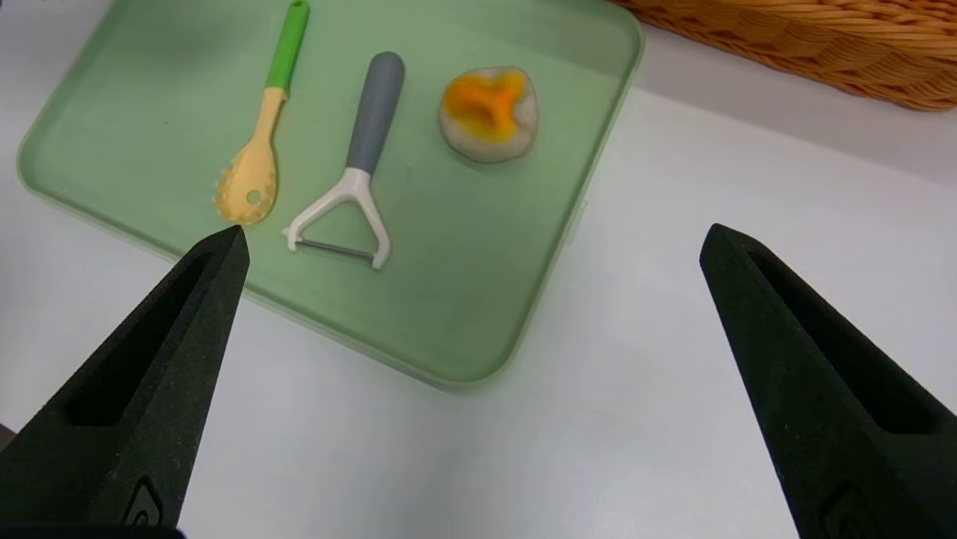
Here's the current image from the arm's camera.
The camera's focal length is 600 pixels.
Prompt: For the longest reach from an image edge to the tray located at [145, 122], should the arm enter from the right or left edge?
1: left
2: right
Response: 2: right

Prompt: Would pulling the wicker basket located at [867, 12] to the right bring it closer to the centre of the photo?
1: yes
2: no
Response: 2: no

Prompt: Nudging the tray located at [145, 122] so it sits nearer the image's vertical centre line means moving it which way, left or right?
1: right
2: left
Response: 1: right

